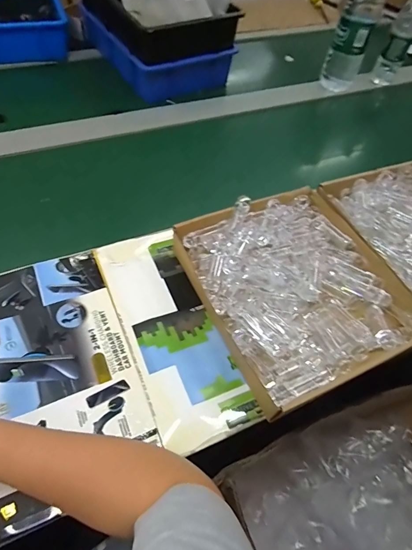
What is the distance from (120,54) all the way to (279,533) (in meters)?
1.12

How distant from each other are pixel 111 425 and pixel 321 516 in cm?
54.1

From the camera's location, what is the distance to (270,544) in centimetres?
63.8

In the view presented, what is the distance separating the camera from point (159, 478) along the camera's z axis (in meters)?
0.35

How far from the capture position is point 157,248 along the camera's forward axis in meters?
0.58

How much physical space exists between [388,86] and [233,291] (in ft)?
2.98

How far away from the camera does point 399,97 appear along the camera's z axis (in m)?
1.05

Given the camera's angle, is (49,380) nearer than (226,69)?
Yes

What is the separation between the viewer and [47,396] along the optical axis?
1.391 ft

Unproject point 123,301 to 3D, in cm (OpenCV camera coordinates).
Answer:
(-12.2, 3.9, 51.3)

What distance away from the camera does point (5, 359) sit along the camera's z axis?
0.45m

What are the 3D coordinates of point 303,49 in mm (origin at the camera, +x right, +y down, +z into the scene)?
(335, -773, 1225)

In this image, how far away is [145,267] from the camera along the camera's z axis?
0.55 m

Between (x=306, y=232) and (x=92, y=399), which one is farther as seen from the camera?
(x=306, y=232)

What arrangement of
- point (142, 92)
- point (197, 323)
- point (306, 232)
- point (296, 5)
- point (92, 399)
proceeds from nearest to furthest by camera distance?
1. point (92, 399)
2. point (197, 323)
3. point (306, 232)
4. point (142, 92)
5. point (296, 5)

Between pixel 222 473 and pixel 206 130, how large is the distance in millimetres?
727

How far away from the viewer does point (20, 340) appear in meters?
0.46

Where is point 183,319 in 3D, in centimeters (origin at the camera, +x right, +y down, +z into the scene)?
(-3.4, 6.6, 50.7)

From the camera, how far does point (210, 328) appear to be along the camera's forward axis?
505mm

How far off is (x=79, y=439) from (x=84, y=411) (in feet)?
0.25

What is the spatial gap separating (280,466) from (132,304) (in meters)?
0.49

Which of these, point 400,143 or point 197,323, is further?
point 400,143

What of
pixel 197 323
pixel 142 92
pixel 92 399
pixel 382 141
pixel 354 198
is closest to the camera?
pixel 92 399
